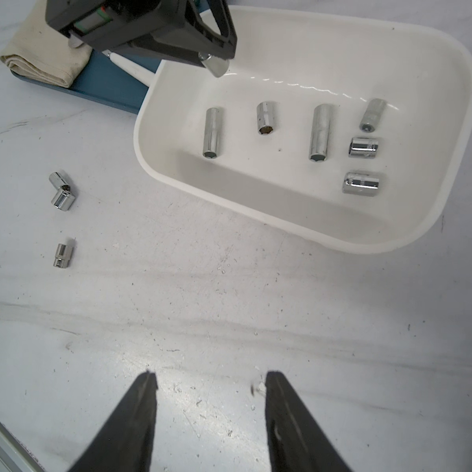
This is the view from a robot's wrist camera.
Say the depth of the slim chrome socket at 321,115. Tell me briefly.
Around 25.7 cm.
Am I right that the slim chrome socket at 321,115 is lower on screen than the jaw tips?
No.
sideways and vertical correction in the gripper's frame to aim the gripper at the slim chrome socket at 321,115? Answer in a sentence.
You'd move 10.4 cm right and 7.1 cm up.
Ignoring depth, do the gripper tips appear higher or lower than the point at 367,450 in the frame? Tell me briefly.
In the frame, the gripper tips appear higher than the point at 367,450.
